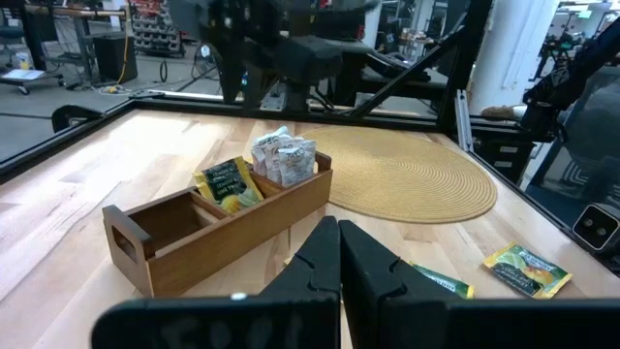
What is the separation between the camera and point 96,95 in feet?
10.47

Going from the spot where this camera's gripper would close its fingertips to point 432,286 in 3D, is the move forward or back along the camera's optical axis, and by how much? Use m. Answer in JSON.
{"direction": "back", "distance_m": 0.047}

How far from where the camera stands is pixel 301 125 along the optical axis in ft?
2.31

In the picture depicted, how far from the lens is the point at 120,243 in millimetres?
258

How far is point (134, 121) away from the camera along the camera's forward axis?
629 mm

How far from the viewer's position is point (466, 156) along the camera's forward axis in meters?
0.63

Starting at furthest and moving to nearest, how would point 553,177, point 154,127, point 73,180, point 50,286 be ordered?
point 553,177
point 154,127
point 73,180
point 50,286

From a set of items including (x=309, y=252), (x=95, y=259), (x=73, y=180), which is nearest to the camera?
(x=309, y=252)

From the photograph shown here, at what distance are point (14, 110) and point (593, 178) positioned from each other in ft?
12.28

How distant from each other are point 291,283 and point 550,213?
50.9 centimetres

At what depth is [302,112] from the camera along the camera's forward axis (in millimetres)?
732

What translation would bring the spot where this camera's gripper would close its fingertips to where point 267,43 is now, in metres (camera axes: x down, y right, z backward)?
(-0.143, -0.051, -0.177)

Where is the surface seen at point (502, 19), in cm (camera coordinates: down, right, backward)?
(-159.9, 191.4, -313.3)

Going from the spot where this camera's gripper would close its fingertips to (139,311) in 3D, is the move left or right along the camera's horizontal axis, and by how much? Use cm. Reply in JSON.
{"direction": "left", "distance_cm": 3.0}

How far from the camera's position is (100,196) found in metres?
0.38

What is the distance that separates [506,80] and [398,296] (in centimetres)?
378.7

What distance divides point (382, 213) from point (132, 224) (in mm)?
286

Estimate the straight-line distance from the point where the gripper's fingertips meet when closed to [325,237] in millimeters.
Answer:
23

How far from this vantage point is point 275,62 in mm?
280

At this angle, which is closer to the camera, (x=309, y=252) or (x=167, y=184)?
(x=309, y=252)

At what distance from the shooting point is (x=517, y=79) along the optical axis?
304.6 cm

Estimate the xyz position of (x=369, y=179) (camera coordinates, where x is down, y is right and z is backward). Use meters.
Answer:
(0.002, 0.089, -0.494)

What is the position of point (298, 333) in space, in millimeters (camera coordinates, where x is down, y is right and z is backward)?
(18, -2, -37)

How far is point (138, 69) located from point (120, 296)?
409.6 cm

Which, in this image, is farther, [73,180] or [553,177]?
[553,177]

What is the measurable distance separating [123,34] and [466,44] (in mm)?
3901

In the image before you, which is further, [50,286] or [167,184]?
[167,184]
